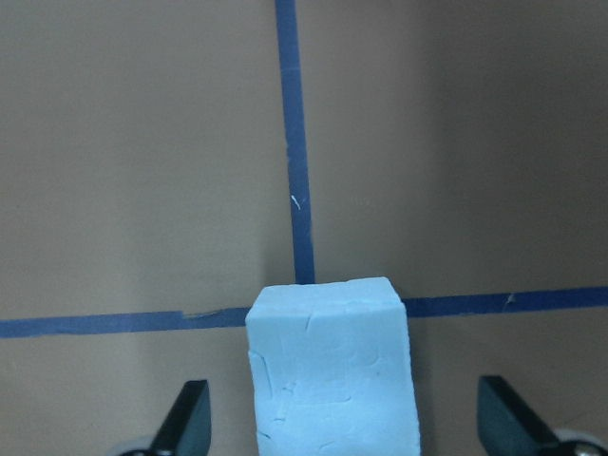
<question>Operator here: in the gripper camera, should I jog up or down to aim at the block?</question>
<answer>up</answer>
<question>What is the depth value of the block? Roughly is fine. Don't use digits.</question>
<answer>six inches</answer>
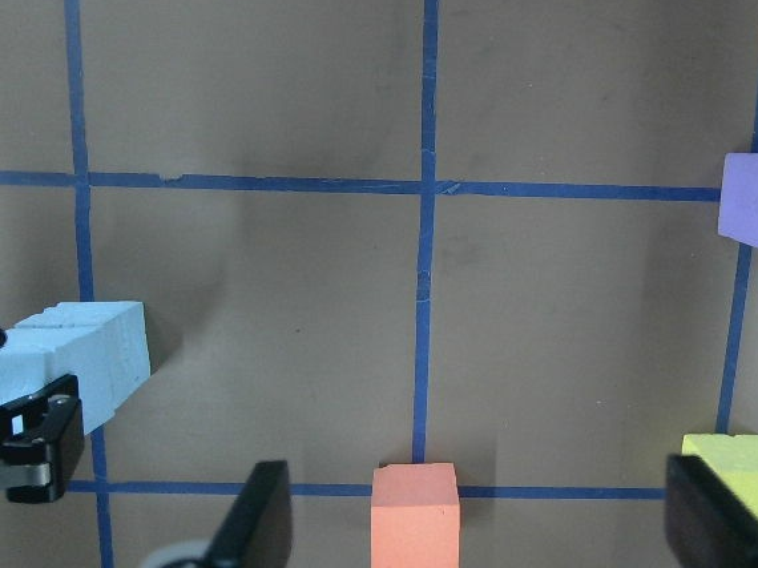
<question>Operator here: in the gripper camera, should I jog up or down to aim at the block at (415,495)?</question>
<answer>down</answer>
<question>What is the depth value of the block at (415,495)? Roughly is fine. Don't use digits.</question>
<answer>seventeen inches</answer>
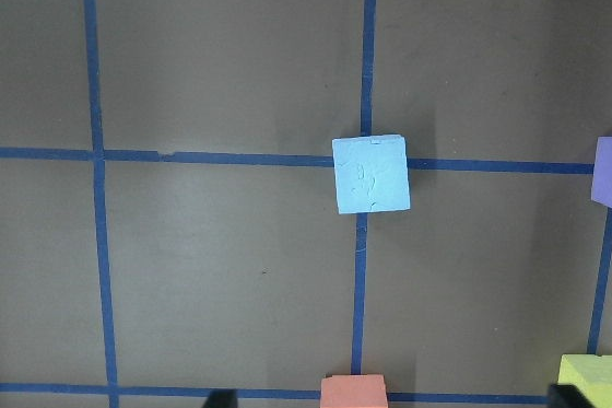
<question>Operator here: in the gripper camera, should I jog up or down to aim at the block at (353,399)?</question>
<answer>down</answer>
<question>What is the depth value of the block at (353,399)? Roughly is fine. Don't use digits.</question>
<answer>nineteen inches</answer>
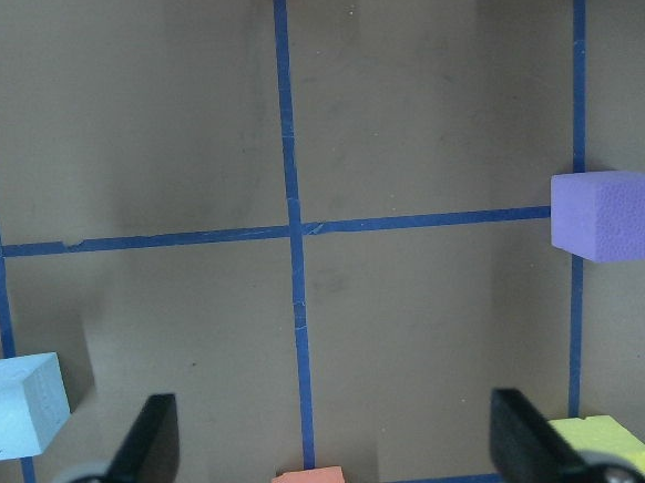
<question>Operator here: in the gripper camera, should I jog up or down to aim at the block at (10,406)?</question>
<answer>down</answer>
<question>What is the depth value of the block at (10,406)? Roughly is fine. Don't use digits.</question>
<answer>fifteen inches</answer>
